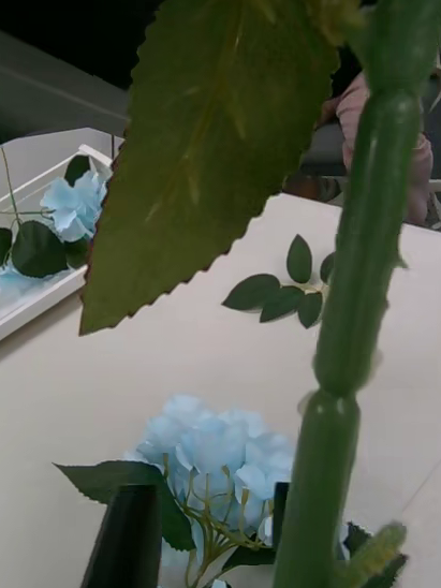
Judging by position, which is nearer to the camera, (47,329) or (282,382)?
(282,382)

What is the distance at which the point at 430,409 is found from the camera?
1.115ft

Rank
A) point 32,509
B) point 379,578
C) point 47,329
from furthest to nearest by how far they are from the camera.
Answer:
point 47,329, point 32,509, point 379,578

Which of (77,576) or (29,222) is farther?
(29,222)

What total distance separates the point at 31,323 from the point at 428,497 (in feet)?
1.803

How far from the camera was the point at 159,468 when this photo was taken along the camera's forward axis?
31.6 centimetres

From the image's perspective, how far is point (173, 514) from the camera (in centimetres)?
28.4

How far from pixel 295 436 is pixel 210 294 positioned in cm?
22.3

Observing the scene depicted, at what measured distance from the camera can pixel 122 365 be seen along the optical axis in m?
0.496

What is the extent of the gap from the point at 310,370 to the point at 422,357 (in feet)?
0.332

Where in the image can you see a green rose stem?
(353, 297)

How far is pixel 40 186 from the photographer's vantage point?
763 millimetres

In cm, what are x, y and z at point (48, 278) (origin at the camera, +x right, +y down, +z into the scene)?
(-28.7, -2.6, 69.6)

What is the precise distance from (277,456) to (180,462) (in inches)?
2.70

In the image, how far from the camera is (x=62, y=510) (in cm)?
38.4

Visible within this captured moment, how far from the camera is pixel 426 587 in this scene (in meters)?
0.264

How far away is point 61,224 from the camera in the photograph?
2.136ft

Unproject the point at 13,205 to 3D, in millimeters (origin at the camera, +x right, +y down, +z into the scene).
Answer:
(-378, -162, 753)
